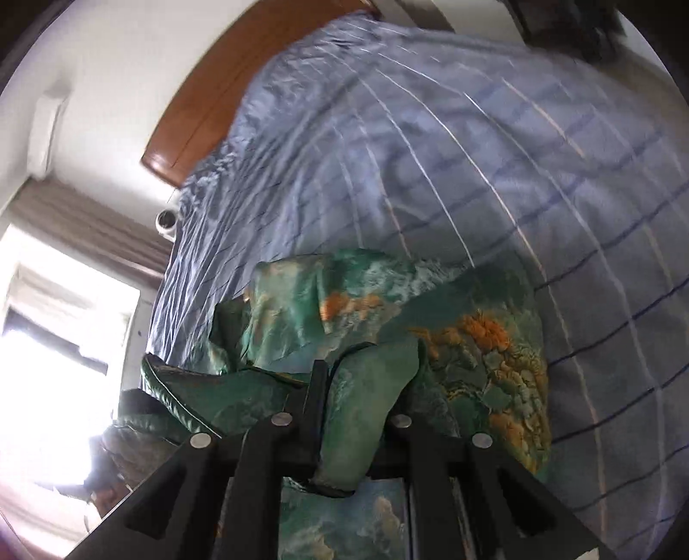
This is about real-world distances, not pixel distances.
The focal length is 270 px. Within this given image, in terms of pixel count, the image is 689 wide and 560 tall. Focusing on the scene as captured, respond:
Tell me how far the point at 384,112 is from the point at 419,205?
0.223 m

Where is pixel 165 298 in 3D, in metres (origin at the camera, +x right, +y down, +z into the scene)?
(-0.707, -0.002, 0.893)

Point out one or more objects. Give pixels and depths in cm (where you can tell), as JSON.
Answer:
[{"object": "very blown-out bright window", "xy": [56, 344]}, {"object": "small round white gadget", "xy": [167, 222], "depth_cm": 178.7}]

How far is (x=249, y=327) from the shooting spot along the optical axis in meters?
0.321

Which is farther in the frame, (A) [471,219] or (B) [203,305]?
(B) [203,305]

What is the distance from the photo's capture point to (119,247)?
66.79 inches

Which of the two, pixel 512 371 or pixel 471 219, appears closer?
pixel 512 371

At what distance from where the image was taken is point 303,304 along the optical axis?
0.239 m

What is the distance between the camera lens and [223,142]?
1.253 m

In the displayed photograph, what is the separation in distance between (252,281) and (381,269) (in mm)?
213

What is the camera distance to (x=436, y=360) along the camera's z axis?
0.416 ft

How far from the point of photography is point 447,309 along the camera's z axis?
13.5 cm

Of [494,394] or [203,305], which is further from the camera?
[203,305]

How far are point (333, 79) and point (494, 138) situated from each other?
73.1 cm

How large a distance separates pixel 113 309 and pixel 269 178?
2703 mm

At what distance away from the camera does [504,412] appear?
0.332ft

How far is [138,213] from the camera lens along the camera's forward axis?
181.8 cm

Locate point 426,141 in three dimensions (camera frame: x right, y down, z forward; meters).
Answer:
(0.092, -0.169, 0.238)
